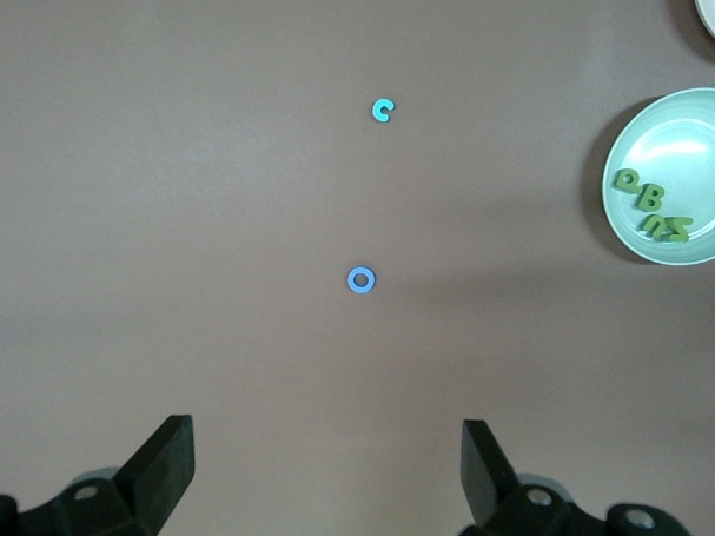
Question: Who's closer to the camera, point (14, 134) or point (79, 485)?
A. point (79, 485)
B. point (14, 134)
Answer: A

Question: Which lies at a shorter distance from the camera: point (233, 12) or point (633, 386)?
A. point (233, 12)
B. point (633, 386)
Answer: A

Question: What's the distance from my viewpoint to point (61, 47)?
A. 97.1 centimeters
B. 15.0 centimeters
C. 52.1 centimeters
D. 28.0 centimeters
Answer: C

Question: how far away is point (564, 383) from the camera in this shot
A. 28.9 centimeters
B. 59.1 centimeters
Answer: B

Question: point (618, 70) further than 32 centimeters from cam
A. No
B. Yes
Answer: B

